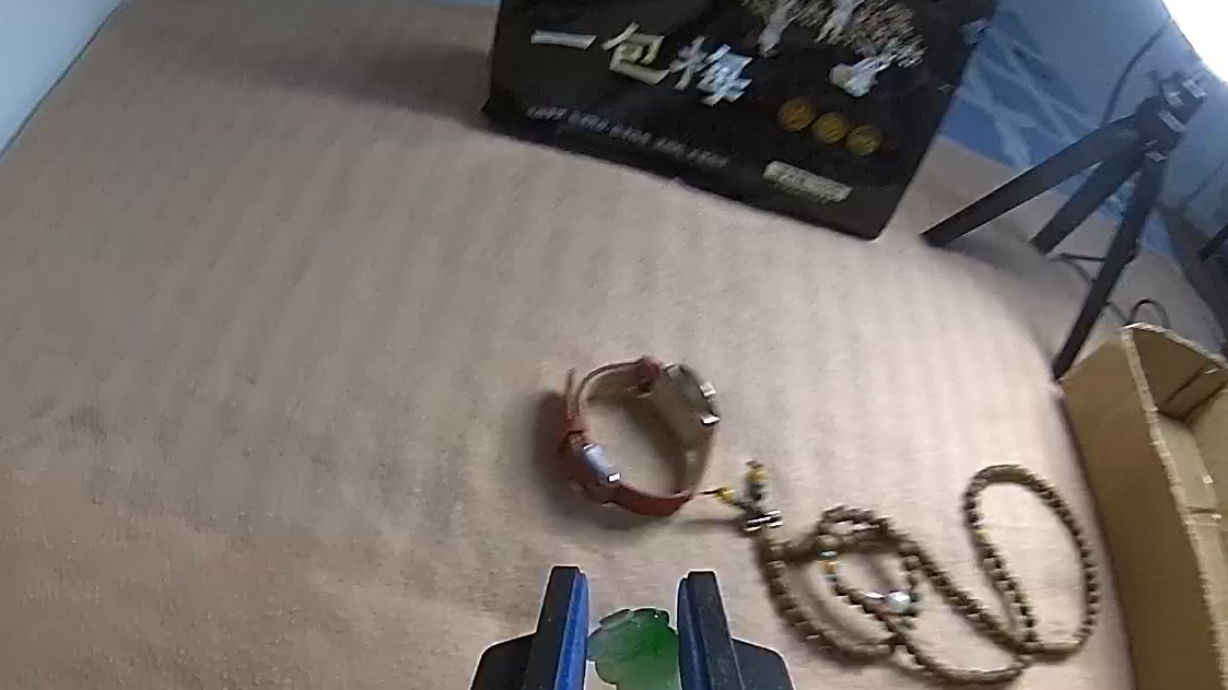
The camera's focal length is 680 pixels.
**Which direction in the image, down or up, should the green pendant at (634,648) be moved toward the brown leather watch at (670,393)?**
Up.

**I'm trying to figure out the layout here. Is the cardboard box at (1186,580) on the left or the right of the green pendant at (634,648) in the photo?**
Right.

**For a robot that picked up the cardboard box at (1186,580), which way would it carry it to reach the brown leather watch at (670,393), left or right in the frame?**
Left.

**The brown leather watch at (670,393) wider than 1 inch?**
Yes.

